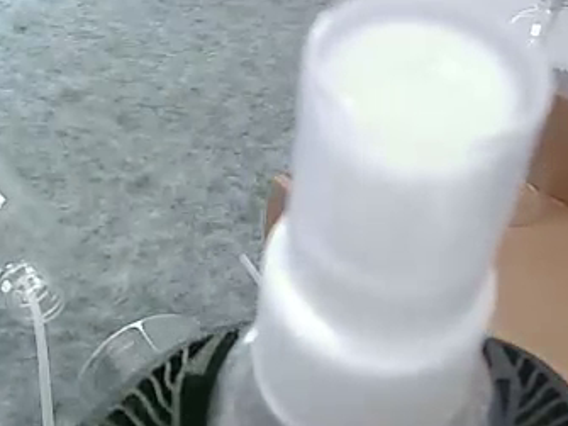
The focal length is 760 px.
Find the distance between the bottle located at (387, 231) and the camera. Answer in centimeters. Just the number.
7.3

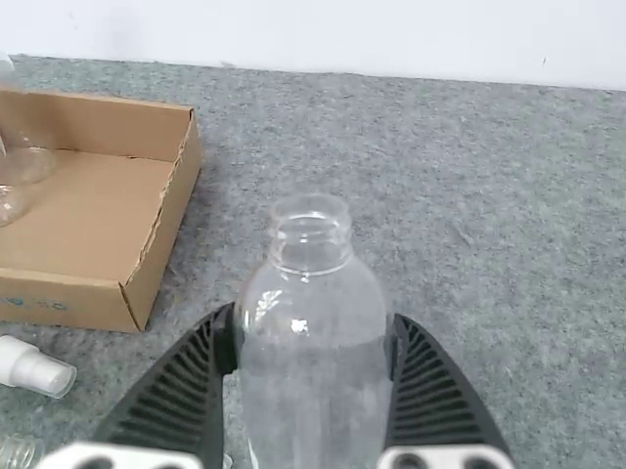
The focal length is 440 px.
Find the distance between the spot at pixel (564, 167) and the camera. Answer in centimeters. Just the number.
35.6

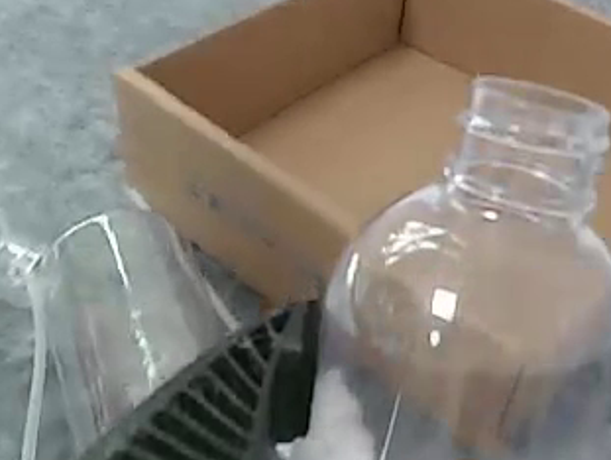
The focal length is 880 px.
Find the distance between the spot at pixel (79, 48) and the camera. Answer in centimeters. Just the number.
39.2

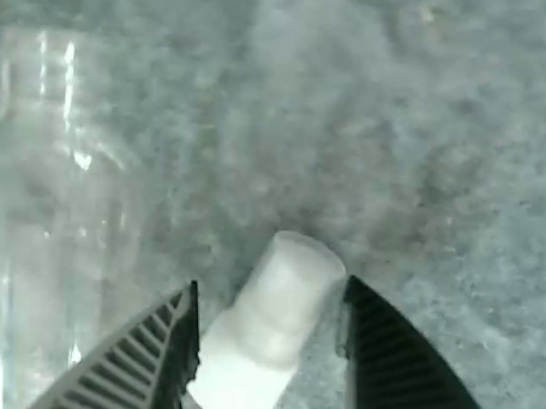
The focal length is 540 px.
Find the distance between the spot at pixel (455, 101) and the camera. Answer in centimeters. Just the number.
11.8

